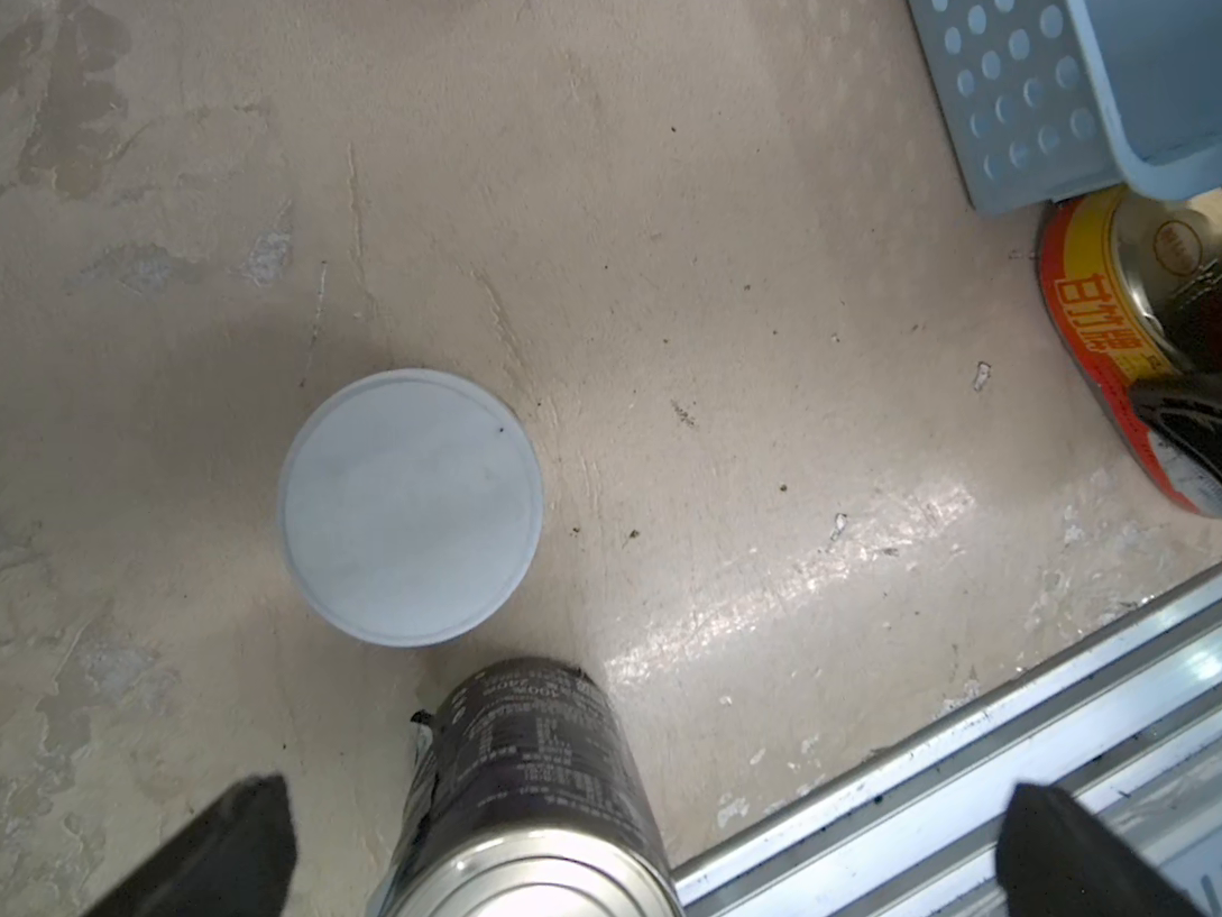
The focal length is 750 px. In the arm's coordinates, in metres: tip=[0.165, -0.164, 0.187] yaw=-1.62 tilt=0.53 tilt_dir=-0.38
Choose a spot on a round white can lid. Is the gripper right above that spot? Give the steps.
Round white can lid: pixel (414, 504)
Going straight down, the gripper lands at: (565, 563)
Gap right in the image ≈ -0.041 m
Gap up in the image ≈ 0.028 m
Image right, in the arm's axes = (cos(yaw), sin(yaw)) = (cos(-1.62), sin(-1.62)) = (-0.049, -0.999)
Image up, in the arm's axes = (-sin(yaw), cos(yaw)) = (0.999, -0.049)
Move = gap right * image right + gap up * image up = -0.041 * (-0.049, -0.999) + 0.028 * (0.999, -0.049) = (0.030, 0.040) m
New position = tip + move = (0.165, -0.164) + (0.030, 0.040) = (0.195, -0.124) m
Length of the move = sqrt(0.030^2 + 0.040^2) = 0.050 m
Lined up (within 0.02 m)? 0.050 >= 0.02, so no
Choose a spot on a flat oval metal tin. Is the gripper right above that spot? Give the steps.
Flat oval metal tin: pixel (1174, 301)
Going straight down, the gripper lands at: (565, 563)
Gap right in the image ≈ 0.209 m
Gap up in the image ≈ 0.086 m
Image right, in the arm's axes = (cos(yaw), sin(yaw)) = (cos(-1.62), sin(-1.62)) = (-0.049, -0.999)
Image up, in the arm's axes = (-sin(yaw), cos(yaw)) = (0.999, -0.049)
Move = gap right * image right + gap up * image up = 0.209 * (-0.049, -0.999) + 0.086 * (0.999, -0.049) = (0.076, -0.213) m
New position = tip + move = (0.165, -0.164) + (0.076, -0.213) = (0.241, -0.377) m
Length of the move = sqrt(0.076^2 + (-0.213)^2) = 0.226 m
Lined up (within 0.02 m)? 0.226 >= 0.02, so no
